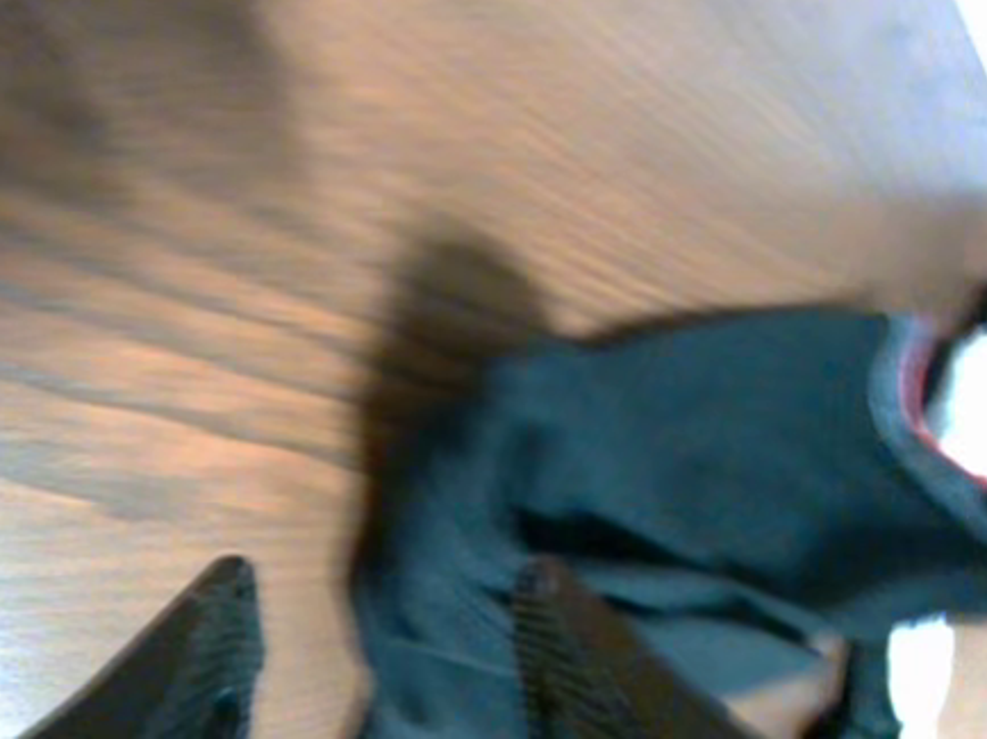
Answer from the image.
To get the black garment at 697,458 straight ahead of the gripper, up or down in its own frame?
In the gripper's own frame, the vertical direction toward the black garment at 697,458 is down.

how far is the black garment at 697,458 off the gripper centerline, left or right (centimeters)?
Taken left-right from the claw, the black garment at 697,458 is located 13.1 cm to the right.

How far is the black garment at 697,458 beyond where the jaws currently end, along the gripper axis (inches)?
Moving straight along its axis, the tool tip reaches the level of the black garment at 697,458 after 7.3 in.

